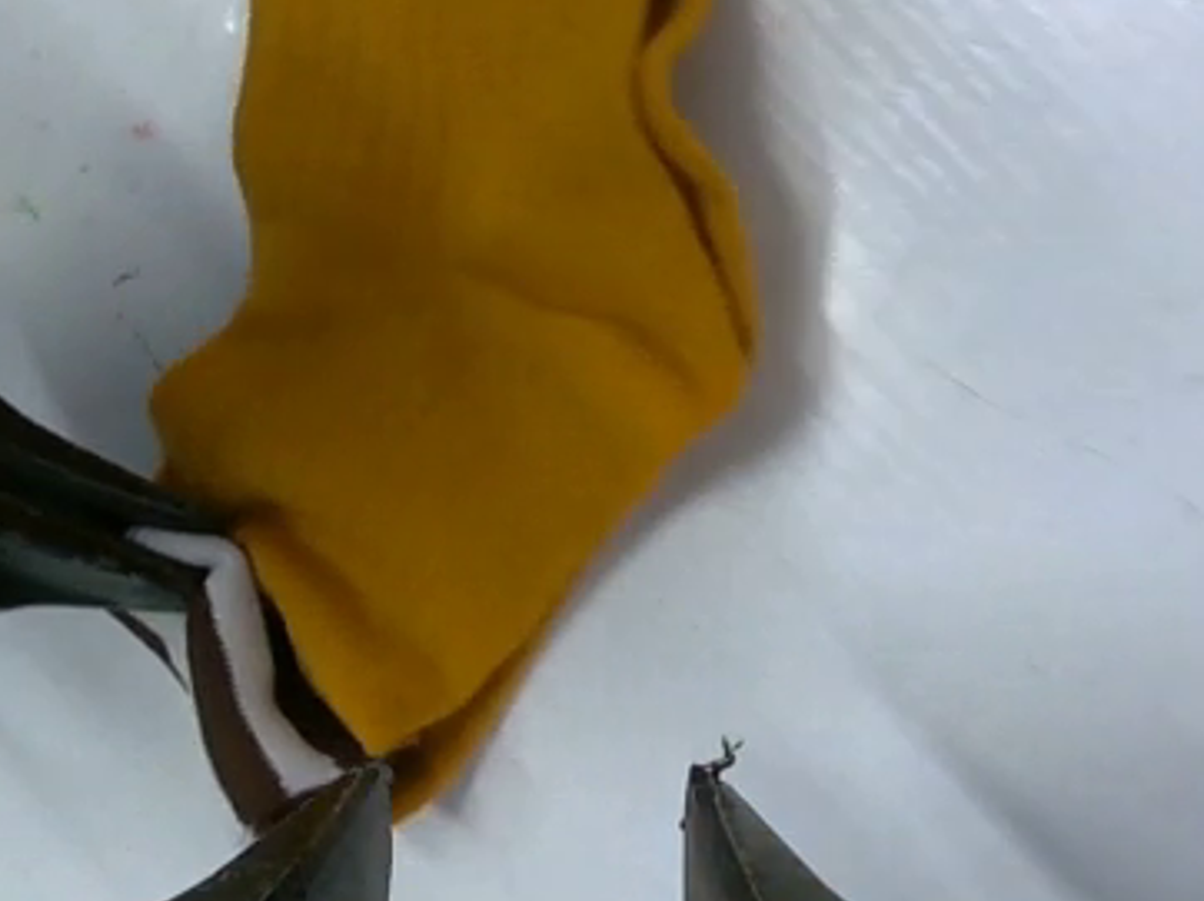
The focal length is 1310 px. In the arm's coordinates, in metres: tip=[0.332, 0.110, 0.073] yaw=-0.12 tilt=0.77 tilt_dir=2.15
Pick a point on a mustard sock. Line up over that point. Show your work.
Mustard sock: pixel (497, 317)
Where the gripper would land: (765, 656)
Gap right in the image ≈ -0.041 m
Gap up in the image ≈ 0.049 m
Image right, in the arm's axes = (cos(yaw), sin(yaw)) = (cos(-0.12), sin(-0.12)) = (0.993, -0.120)
Image up, in the arm's axes = (-sin(yaw), cos(yaw)) = (0.120, 0.993)
Move = gap right × image right + gap up × image up = -0.041 × (0.993, -0.120) + 0.049 × (0.120, 0.993) = (-0.035, 0.054) m
Goal = tip + move = (0.332, 0.110) + (-0.035, 0.054) = (0.297, 0.164) m
Distance to move = √((-0.035)² + 0.054²) = 0.064 m
Already lined up (within 0.02 m)? 0.064 ≥ 0.02, so no
